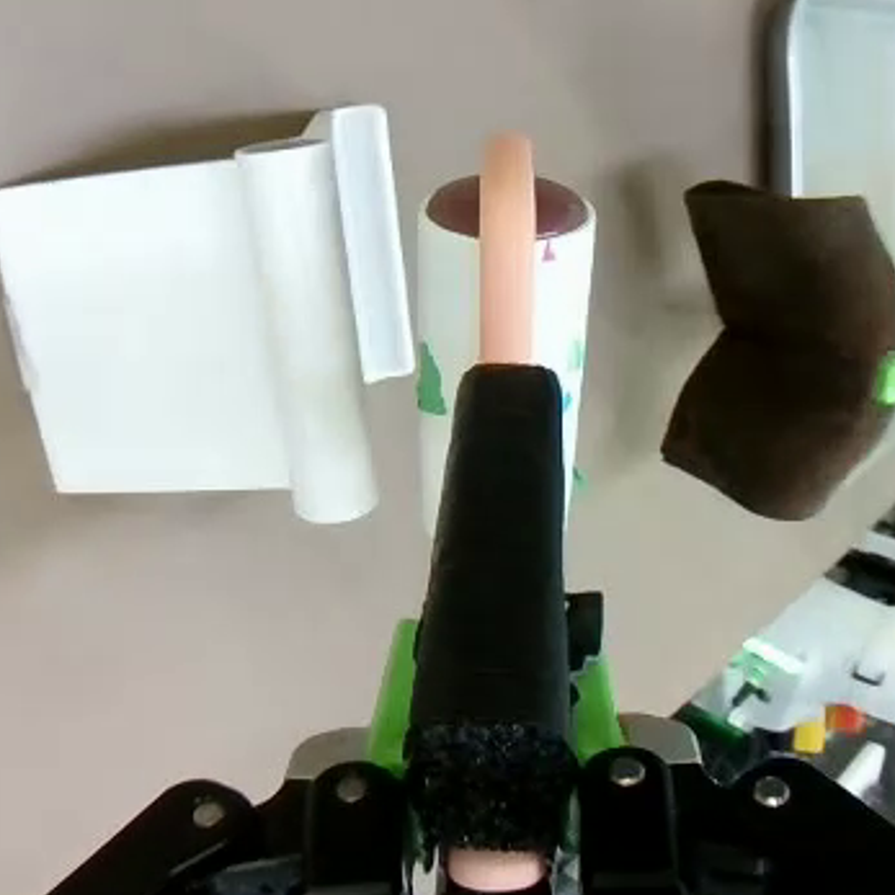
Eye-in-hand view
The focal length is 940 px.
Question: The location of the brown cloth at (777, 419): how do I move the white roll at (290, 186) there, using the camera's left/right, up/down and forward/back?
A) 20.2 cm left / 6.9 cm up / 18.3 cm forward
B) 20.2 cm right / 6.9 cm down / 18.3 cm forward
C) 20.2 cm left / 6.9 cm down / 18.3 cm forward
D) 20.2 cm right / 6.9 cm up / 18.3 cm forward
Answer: B)

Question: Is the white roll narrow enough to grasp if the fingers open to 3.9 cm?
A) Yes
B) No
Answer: A)

